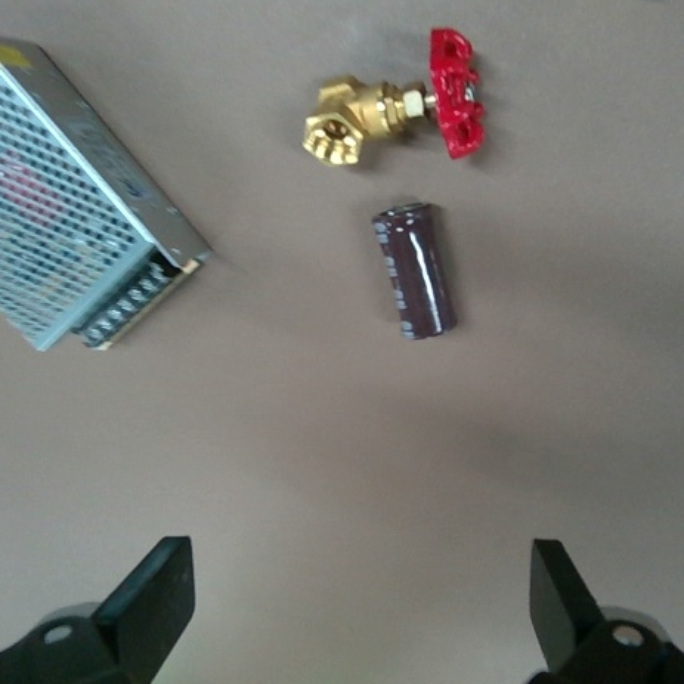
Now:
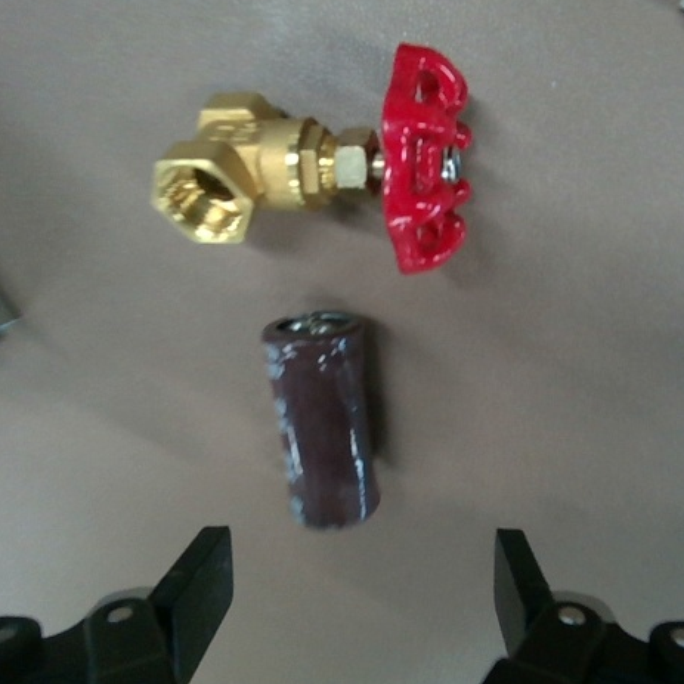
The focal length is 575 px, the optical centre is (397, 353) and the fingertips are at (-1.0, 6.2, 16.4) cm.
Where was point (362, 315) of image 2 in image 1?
[429, 202]
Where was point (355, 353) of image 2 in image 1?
[429, 221]
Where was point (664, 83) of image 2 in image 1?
[590, 21]
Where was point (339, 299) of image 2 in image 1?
[414, 197]
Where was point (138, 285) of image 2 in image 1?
[288, 212]
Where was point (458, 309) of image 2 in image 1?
[488, 187]
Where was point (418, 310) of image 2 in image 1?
[463, 194]
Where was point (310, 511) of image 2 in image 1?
[414, 328]
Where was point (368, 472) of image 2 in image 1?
[447, 299]
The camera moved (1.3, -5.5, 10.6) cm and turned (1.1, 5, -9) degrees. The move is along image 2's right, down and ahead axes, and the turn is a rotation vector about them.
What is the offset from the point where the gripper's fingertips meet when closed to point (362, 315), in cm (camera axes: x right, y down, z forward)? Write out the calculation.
Same point in image 1: (429, 202)
Lens distortion: small
With the camera's turn undone = (429, 202) rotated by (-1.1, -5, 9) degrees = (401, 217)
Shift in y = 217 - 315 = -98 px
Pixels from centre = 217 - 353 = -136 px
Depth = (focal length × move down - pixels from centre × move ahead) / shift = (575 × (-5.5) - (-136) × 10.6) / (-98) = (-3162.5 - (-1441.6)) / (-98) = -1720.9 / (-98) = 17.6 cm
Right of the camera = (x - centre x) × depth / focal length = (362 - 397) × 17.6 / 575 = -1.1 cm
Down from the camera = (y - centre y) × depth / focal length = (315 - 353) × 17.6 / 575 = -1.2 cm
Offset = (right, down, depth) - fingertips = (-1.1, -1.2, 17.6) - (-1.0, 6.2, 16.4) = (-0.1, -7.4, 1.2) cm
If I closed now, would that point be between the fingertips? no
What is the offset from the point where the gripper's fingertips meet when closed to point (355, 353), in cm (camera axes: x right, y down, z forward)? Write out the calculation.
Same point in image 1: (429, 221)
Lens distortion: small
With the camera's turn undone = (429, 221) rotated by (-1.1, -5, 9) degrees = (398, 236)
Shift in y = 236 - 353 = -117 px
Pixels from centre = 236 - 353 = -117 px
Depth = (focal length × move down - pixels from centre × move ahead) / shift = (575 × (-5.5) - (-117) × 10.6) / (-117) = (-3162.5 - (-1240.2)) / (-117) = -1922.3 / (-117) = 16.4 cm
Right of the camera = (x - centre x) × depth / focal length = (355 - 397) × 16.4 / 575 = -1.2 cm
Down from the camera = (y - centre y) × depth / focal length = (353 - 353) × 16.4 / 575 = 0.0 cm
Offset = (right, down, depth) - fingertips = (-1.2, 0.0, 16.4) - (-1.0, 6.2, 16.4) = (-0.2, -6.2, 0.0) cm
If I closed now, would that point be between the fingertips? no
